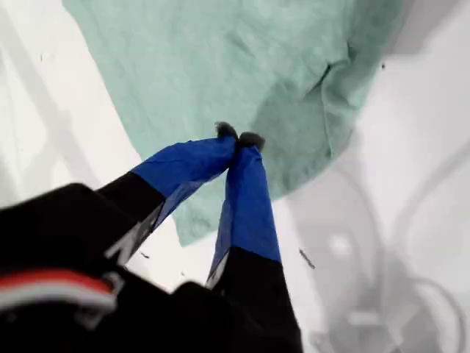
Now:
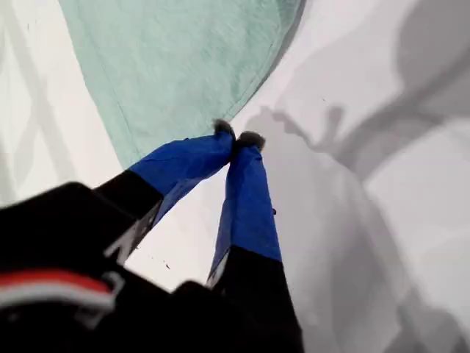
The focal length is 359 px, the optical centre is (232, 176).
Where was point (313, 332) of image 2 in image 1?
[341, 331]
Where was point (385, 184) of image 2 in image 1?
[404, 239]
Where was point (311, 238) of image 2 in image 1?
[344, 269]
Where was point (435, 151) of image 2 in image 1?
[440, 223]
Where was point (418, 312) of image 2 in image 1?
[420, 320]
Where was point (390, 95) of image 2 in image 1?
[413, 183]
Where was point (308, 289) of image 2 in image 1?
[339, 303]
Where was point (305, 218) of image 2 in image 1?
[341, 255]
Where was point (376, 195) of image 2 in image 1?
[397, 245]
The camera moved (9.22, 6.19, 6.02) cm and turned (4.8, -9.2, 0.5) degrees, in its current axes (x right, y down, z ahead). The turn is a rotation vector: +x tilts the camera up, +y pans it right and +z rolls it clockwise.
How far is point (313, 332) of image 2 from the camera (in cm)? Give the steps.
In image 1: (341, 331)
Lens distortion: small
Without the rotation = (341, 331) rotated by (-4.8, 9.2, -0.5) degrees = (416, 379)
Parallax in x = 416 - 313 = 103 px
Pixels from centre = 416 - 232 = 184 px
Depth = (focal length * move right - pixels from centre * move ahead) / parallax = (359 * 9.22 - 184 * 6.02) / 103 = (3309.98 - 1107.68) / 103 = 2202.3 / 103 = 21.4 cm
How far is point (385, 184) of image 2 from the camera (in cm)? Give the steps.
In image 1: (404, 239)
Lens distortion: small
Without the rotation = (404, 239) rotated by (-4.8, 9.2, -0.5) degrees = (487, 277)
Parallax in x = 487 - 385 = 102 px
Pixels from centre = 487 - 232 = 255 px
Depth = (focal length * move right - pixels from centre * move ahead) / parallax = (359 * 9.22 - 255 * 6.02) / 102 = (3309.98 - 1535.1) / 102 = 1774.88 / 102 = 17.4 cm
